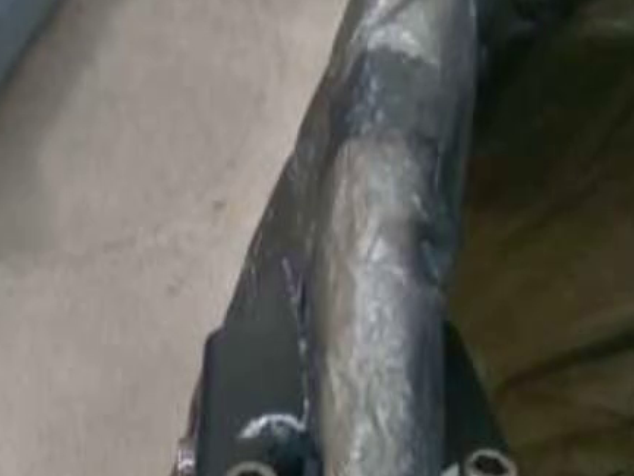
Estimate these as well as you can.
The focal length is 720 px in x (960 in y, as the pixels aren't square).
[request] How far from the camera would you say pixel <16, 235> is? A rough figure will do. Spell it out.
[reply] Sixty-three centimetres.
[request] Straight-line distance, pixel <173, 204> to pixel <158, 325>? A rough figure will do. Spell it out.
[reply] Eleven centimetres.
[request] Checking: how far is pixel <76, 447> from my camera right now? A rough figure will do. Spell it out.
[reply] Fifty-three centimetres.
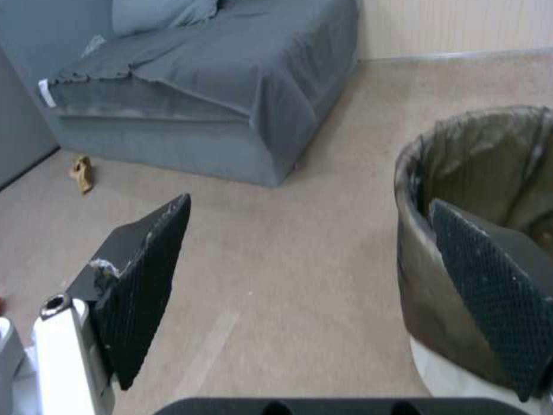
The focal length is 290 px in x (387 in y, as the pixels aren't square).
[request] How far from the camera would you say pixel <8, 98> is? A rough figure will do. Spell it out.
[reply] One hundred forty-two centimetres.
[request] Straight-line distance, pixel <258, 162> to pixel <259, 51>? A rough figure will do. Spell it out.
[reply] Twenty-three centimetres.
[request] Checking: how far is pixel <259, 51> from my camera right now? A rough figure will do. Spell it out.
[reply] Seventy-one centimetres.
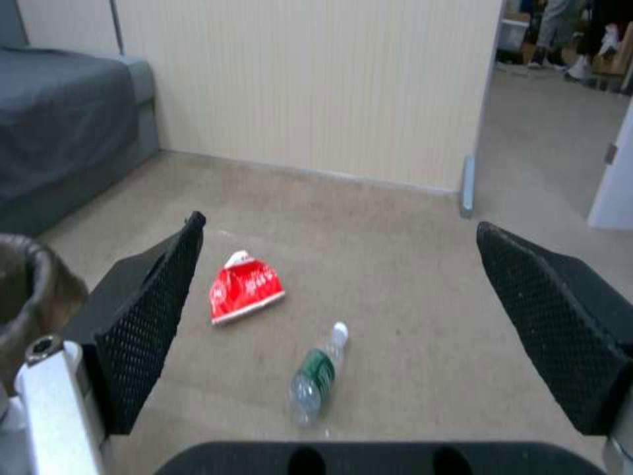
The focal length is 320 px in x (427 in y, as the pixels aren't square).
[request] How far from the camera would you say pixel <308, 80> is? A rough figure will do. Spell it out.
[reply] One hundred thirteen centimetres.
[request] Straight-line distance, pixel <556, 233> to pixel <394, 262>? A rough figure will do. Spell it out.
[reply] Fifty-five centimetres.
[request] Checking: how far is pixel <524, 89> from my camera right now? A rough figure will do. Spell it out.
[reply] Two hundred fifty-five centimetres.
